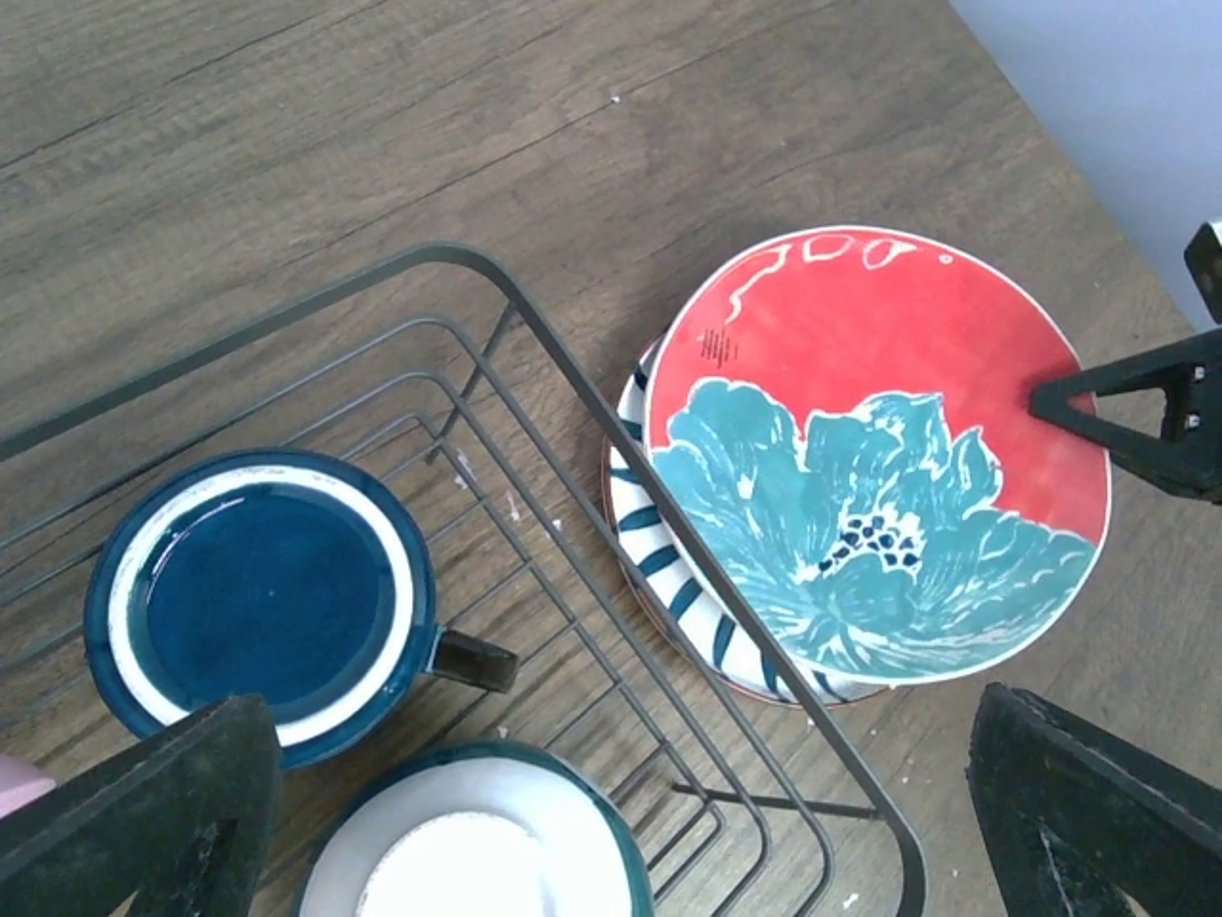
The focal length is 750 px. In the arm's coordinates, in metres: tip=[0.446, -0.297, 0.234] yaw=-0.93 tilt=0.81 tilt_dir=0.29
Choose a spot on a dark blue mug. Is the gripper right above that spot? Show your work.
Dark blue mug: at (258, 591)
Spot straight below the gripper: (429, 718)
Gap right in the image: about -0.057 m
Gap up in the image: about 0.031 m
Image right, in the arm's axes = (cos(yaw), sin(yaw)) = (cos(-0.93), sin(-0.93)) = (0.598, -0.802)
Image up, in the arm's axes = (-sin(yaw), cos(yaw)) = (0.802, 0.598)
Move = gap right * image right + gap up * image up = -0.057 * (0.598, -0.802) + 0.031 * (0.802, 0.598) = (-0.009, 0.064) m
Goal = tip + move = (0.446, -0.297) + (-0.009, 0.064) = (0.437, -0.233) m
Length of the move = sqrt((-0.009)^2 + 0.064^2) = 0.065 m
Lined up (within 0.02 m)? 0.065 >= 0.02, so no
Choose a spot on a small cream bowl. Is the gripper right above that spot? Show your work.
Small cream bowl: at (470, 853)
Spot straight below the gripper: (429, 718)
Gap right in the image: about 0.004 m
Gap up in the image: about -0.035 m
Image right, in the arm's axes = (cos(yaw), sin(yaw)) = (cos(-0.93), sin(-0.93)) = (0.598, -0.802)
Image up, in the arm's axes = (-sin(yaw), cos(yaw)) = (0.802, 0.598)
Move = gap right * image right + gap up * image up = 0.004 * (0.598, -0.802) + (-0.035) * (0.802, 0.598) = (-0.026, -0.024) m
Goal = tip + move = (0.446, -0.297) + (-0.026, -0.024) = (0.420, -0.321) m
Length of the move = sqrt((-0.026)^2 + (-0.024)^2) = 0.035 m
Lined up (within 0.02 m)? 0.035 >= 0.02, so no
